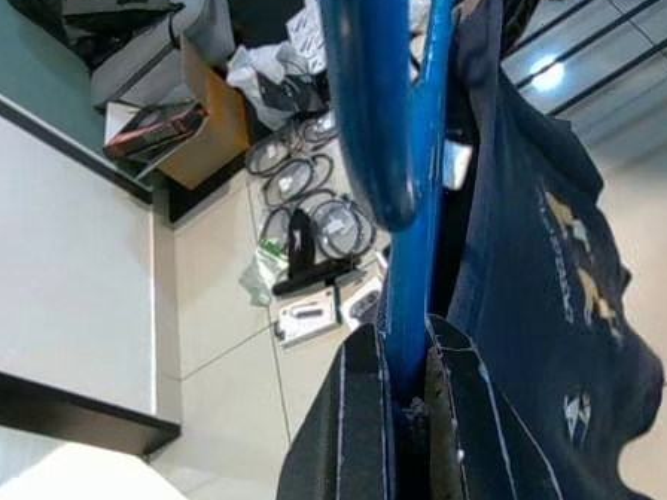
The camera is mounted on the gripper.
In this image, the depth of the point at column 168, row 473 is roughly 1.27 m.
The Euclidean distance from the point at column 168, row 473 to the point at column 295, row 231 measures 0.58 m.
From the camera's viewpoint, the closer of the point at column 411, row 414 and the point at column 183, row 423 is the point at column 411, row 414.
